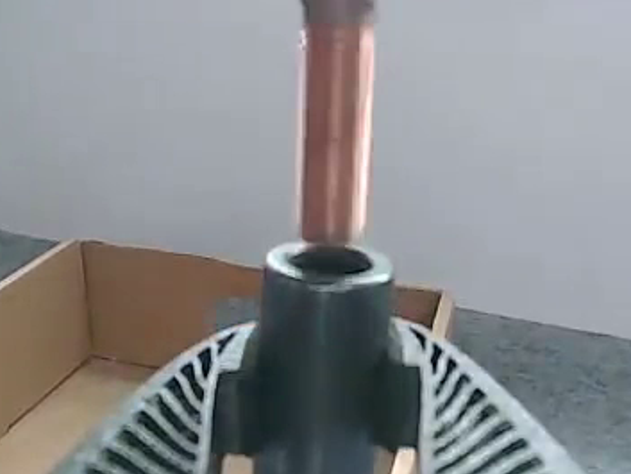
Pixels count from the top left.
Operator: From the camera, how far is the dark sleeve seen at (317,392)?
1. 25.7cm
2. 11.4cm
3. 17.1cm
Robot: 2.
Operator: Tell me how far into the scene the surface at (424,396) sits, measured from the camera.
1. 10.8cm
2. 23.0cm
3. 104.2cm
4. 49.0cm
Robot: 1.
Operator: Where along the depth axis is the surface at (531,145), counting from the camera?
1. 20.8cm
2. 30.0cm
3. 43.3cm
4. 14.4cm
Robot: 3.
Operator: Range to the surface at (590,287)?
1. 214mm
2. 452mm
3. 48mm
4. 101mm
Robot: 2.
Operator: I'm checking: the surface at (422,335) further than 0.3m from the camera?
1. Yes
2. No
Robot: 2.
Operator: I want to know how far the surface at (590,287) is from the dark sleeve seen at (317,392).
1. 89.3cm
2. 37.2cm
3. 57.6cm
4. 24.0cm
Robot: 2.
